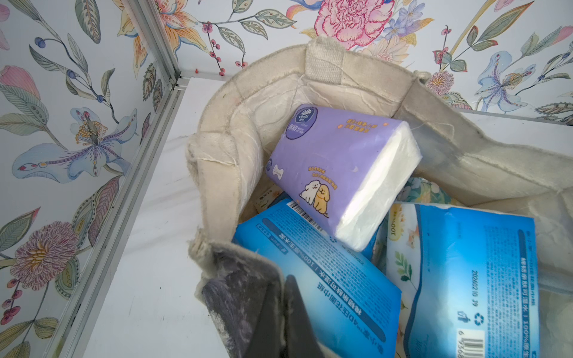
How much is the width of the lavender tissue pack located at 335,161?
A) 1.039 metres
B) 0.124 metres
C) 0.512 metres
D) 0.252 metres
B
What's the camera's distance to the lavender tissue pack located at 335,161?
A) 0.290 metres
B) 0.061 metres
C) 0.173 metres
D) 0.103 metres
C
